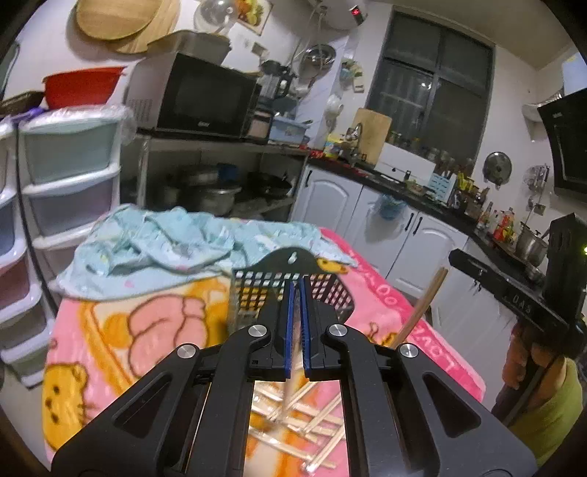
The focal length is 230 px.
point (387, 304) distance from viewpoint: 53.5 cm
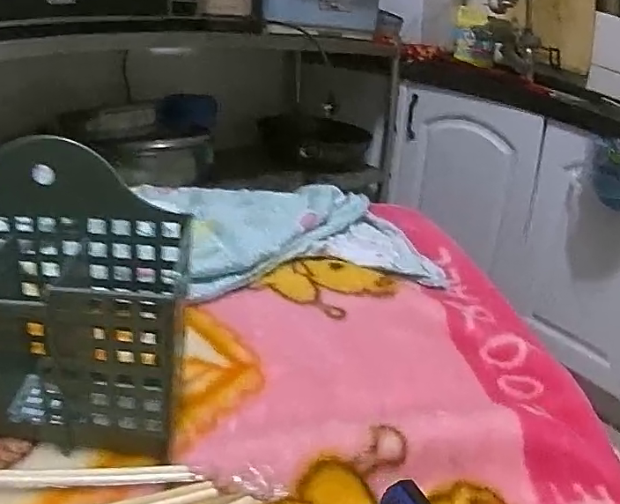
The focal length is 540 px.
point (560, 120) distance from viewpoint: 119.7 cm
